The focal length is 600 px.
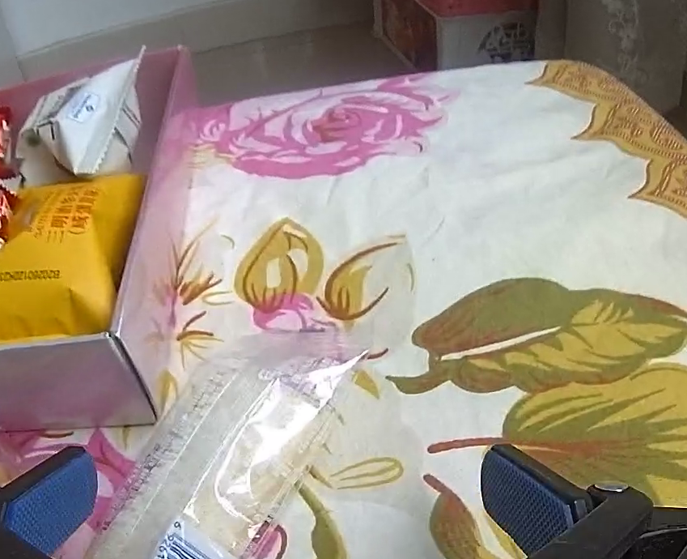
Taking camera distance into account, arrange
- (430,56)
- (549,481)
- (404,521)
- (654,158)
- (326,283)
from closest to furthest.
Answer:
(549,481)
(404,521)
(326,283)
(654,158)
(430,56)

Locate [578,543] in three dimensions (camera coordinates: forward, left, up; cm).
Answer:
(7.3, -3.3, -3.5)

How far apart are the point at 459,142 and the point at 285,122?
0.092 m

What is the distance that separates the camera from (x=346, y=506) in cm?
16.9

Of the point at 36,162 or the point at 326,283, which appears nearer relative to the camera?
the point at 326,283

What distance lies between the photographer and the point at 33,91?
29.0cm

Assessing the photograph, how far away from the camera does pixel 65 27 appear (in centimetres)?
99.6

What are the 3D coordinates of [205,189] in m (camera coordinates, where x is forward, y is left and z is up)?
(0.279, 0.065, 0.043)

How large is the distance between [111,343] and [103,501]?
54 millimetres

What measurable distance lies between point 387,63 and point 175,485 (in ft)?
3.294

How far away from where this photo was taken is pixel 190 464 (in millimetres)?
155

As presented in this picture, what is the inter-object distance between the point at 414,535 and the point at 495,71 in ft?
0.939

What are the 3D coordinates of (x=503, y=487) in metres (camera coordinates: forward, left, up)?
(0.117, -0.034, -0.042)

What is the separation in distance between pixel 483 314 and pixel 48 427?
0.526 ft

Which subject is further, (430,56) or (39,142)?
(430,56)

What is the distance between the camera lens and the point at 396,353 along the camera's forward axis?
208 millimetres

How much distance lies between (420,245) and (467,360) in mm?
58

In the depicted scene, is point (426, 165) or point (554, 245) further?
point (426, 165)

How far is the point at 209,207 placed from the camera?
26.9cm

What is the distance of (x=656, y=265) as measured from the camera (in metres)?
0.230

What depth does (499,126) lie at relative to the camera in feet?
0.999

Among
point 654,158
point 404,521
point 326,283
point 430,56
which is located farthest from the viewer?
point 430,56

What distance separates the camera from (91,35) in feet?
3.364
